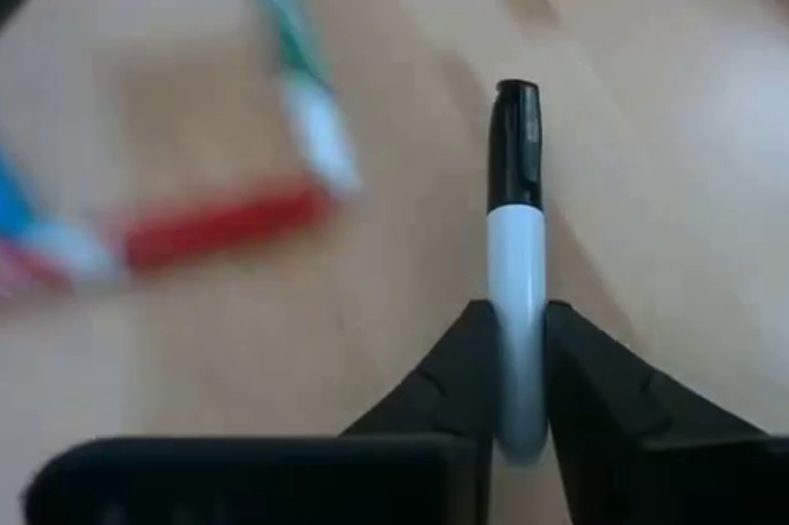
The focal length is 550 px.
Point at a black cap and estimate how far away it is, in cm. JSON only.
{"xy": [514, 163], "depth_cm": 11.9}
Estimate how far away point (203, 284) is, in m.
0.12
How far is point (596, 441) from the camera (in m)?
0.07
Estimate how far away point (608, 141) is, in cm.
15.3
